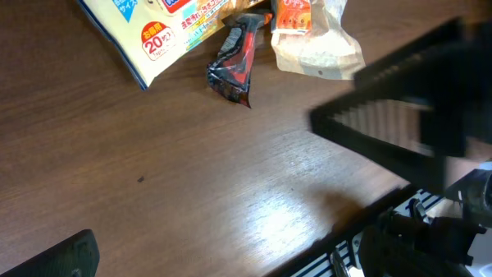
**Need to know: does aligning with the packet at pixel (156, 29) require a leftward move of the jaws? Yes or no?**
yes

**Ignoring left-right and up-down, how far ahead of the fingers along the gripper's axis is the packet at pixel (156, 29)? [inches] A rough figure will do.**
Looking down the gripper's axis, the fingertips are behind the packet at pixel (156, 29) by 10 inches.

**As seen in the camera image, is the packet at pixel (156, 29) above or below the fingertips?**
The packet at pixel (156, 29) appears above the fingertips in the camera image.

